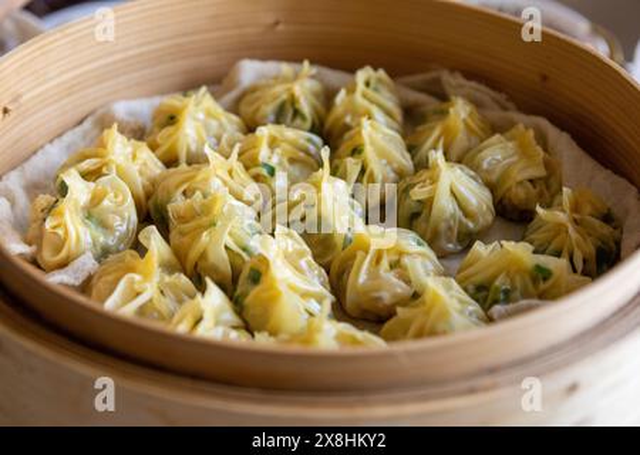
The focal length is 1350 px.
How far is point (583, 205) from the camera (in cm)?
54.9
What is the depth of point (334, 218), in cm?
54.1
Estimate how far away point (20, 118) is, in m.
0.579
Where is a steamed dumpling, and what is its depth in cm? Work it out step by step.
Position in the image: (515, 275)
Opposite edges: (458, 270), (589, 279)
Span in pixels = √((589 − 458)² + (279 − 270)²) = 131 px
Real span ≈ 5.0 cm
Depth = focal length × real span ÷ span in pixels = 1350 × 5.0 ÷ 131 = 51.5 cm
